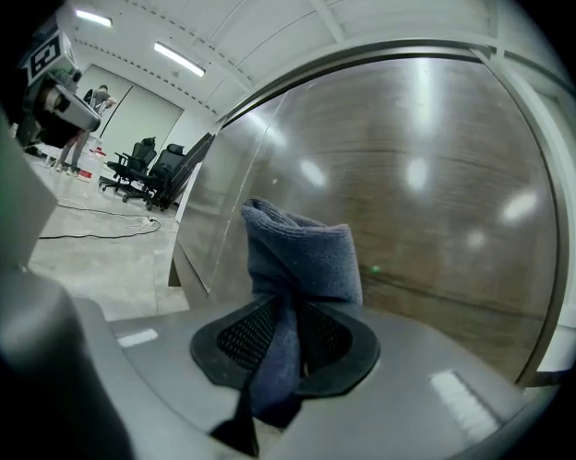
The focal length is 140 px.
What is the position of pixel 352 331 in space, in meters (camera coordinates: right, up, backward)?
(0.030, -0.048, -0.052)

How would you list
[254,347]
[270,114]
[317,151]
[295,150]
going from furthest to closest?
[270,114]
[295,150]
[317,151]
[254,347]

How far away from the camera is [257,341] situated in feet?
0.244

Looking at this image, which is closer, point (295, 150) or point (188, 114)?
point (295, 150)

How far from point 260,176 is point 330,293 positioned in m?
0.156

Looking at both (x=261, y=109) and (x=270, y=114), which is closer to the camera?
(x=270, y=114)

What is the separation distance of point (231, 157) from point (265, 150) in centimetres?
13.1

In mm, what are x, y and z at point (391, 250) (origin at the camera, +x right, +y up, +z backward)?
(60, -12, -69)

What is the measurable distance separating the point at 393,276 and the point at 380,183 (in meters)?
0.060

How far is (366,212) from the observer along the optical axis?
83mm

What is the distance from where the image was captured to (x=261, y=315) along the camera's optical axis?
0.081 metres

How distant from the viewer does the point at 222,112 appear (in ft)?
8.430

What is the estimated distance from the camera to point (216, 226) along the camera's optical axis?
0.222 m

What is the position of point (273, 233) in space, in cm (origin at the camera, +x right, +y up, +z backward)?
(-1.0, -0.3, -9.3)

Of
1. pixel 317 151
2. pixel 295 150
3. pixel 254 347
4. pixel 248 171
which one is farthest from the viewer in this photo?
pixel 248 171

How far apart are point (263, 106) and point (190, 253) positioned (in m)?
0.398

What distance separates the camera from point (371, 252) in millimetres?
76

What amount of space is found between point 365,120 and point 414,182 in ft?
0.257

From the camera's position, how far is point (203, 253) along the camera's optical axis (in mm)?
235

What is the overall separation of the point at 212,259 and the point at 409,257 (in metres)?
0.241

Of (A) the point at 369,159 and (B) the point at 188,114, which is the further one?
(B) the point at 188,114

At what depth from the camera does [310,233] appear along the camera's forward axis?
0.278 ft

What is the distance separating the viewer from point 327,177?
0.109 metres
